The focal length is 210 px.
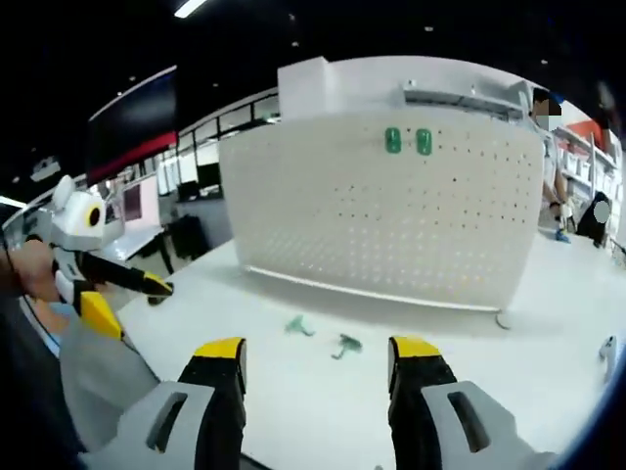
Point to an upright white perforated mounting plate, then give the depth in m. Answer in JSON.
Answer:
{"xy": [391, 211], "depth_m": 0.344}

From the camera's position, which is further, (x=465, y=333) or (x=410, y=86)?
(x=410, y=86)

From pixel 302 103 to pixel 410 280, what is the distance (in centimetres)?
285.0

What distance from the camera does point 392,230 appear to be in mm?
357

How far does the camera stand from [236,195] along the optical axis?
490 millimetres

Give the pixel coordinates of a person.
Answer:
[548, 147]

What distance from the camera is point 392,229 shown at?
35.6cm

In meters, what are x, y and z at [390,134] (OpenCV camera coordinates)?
(0.121, -0.176, 0.292)

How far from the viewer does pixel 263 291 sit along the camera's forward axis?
479mm

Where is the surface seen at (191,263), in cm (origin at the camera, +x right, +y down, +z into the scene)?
(-44.5, 7.6, 63.9)

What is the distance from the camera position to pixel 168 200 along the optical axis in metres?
3.921

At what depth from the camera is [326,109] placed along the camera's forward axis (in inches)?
91.68

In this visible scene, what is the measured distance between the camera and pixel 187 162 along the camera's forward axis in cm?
431.6

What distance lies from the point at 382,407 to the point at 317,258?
32.6 cm

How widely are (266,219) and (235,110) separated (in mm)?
4473

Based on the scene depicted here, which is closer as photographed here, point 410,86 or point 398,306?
point 398,306

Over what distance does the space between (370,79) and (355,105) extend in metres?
0.452

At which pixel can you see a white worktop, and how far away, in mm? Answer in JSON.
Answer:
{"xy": [323, 392], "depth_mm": 236}

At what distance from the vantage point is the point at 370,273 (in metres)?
0.412

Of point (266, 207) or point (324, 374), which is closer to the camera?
point (324, 374)
